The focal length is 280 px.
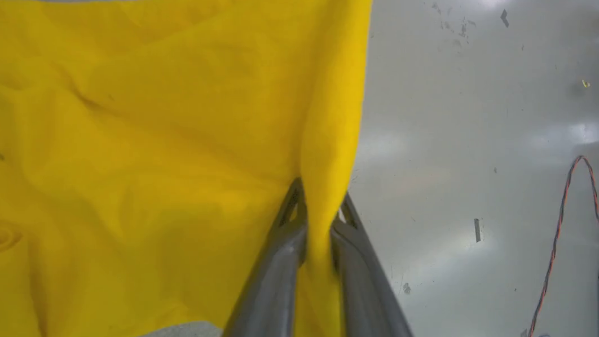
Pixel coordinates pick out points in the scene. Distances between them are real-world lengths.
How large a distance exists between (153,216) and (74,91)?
0.214 ft

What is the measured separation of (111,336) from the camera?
0.434ft

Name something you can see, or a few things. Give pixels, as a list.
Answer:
- pale floor [481,127]

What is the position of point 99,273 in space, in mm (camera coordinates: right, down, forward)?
(-85, 45, 119)

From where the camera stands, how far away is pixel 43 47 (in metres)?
0.120

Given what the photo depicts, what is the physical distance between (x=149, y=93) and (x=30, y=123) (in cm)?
4.8

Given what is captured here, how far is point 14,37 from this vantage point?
11.8cm

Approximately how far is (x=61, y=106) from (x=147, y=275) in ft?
0.267

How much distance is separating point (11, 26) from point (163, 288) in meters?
0.136

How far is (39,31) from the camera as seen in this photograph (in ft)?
0.390

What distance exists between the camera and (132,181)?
0.120 metres

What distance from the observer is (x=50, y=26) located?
0.396 feet

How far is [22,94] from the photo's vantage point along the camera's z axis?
11.2cm

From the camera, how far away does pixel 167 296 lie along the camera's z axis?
0.430ft

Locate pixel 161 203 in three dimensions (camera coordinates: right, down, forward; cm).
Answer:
(-5.8, 1.5, 11.8)
